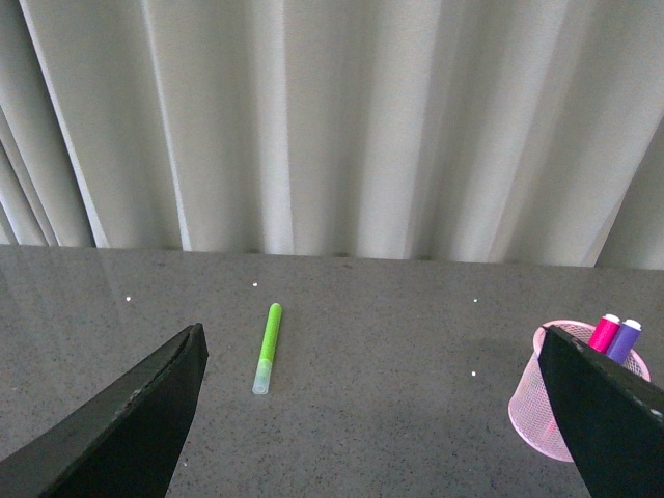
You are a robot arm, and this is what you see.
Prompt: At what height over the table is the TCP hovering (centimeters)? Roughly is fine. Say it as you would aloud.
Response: Twenty-eight centimetres.

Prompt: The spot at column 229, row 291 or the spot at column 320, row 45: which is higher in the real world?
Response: The spot at column 320, row 45.

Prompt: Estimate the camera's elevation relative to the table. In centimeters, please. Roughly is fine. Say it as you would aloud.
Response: Thirty-five centimetres.

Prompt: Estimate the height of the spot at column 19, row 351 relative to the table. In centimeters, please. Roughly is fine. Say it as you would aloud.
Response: Zero centimetres.

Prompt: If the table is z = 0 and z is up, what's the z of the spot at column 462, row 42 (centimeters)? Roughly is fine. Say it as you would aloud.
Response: Thirty-one centimetres.

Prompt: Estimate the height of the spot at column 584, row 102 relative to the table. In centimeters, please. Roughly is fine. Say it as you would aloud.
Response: Twenty-five centimetres.

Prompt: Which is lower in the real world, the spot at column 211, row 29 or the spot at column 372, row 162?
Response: The spot at column 372, row 162.

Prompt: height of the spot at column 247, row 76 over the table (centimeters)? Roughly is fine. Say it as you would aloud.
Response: Twenty-six centimetres.

